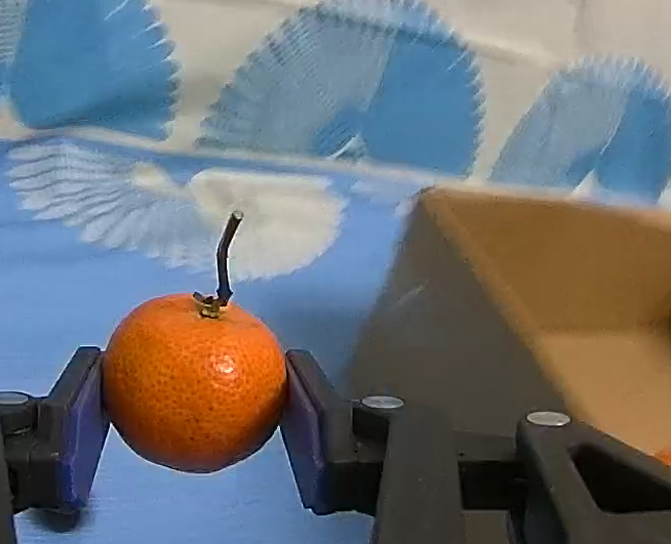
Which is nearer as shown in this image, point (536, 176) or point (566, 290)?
point (566, 290)

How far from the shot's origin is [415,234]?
0.420m

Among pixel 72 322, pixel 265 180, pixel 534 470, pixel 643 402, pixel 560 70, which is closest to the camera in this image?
pixel 534 470

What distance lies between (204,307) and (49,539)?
9.34 inches

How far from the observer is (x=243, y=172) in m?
0.628

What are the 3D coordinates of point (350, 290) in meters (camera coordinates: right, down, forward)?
(0.011, 0.013, 0.553)

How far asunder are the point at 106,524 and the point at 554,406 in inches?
8.26

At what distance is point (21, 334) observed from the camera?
0.416 meters

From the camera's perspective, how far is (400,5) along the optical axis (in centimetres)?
63.0

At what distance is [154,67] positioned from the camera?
56.2 cm

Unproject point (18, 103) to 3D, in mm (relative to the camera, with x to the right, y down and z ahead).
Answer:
(-238, -126, 534)

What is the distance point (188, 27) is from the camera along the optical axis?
561 millimetres

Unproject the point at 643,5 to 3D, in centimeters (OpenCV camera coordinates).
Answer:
(34.6, -27.5, 74.9)

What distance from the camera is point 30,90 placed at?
20.95 inches

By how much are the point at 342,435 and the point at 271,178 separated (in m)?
0.535

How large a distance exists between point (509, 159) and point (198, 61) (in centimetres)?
34.0

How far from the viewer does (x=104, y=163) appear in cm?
57.2

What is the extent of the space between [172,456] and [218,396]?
1.5 centimetres

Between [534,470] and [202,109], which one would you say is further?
[202,109]

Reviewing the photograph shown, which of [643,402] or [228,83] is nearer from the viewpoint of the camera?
[643,402]

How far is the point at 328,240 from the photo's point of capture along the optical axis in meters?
0.593

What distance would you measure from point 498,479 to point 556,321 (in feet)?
1.475

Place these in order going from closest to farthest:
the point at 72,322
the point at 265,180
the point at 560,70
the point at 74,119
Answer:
the point at 72,322, the point at 74,119, the point at 265,180, the point at 560,70
